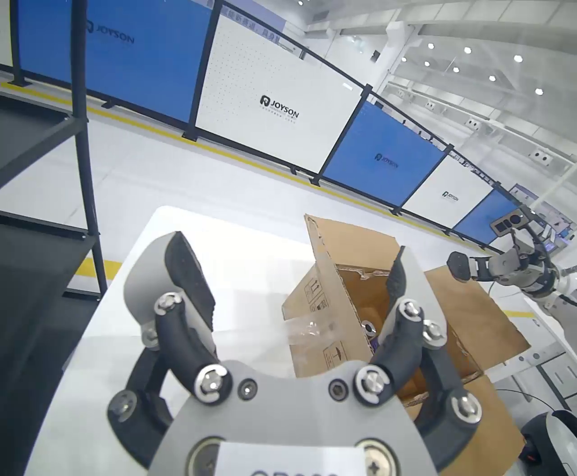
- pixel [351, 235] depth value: 50.2 cm
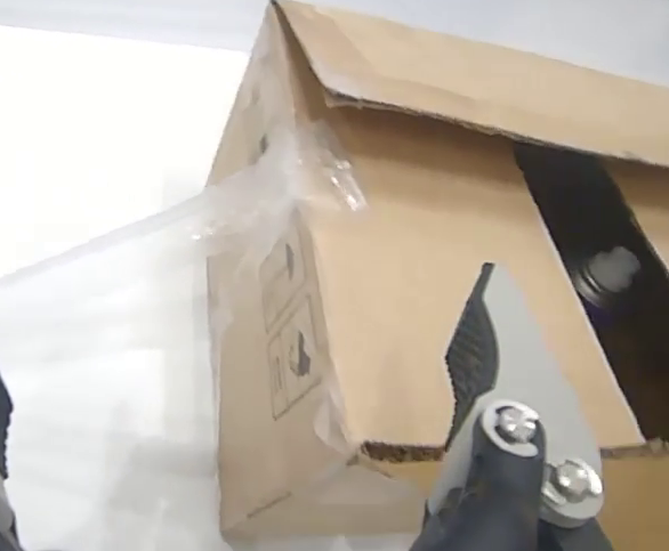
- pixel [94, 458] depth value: 27.7 cm
